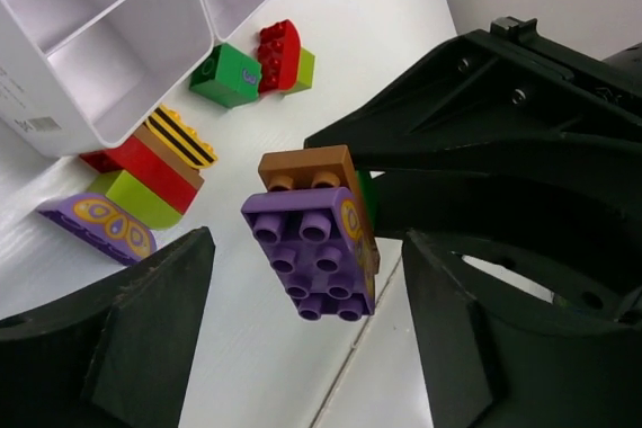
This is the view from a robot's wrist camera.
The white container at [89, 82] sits 0.195 m from the gripper's fingertips.
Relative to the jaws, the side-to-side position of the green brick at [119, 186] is 0.108 m left.
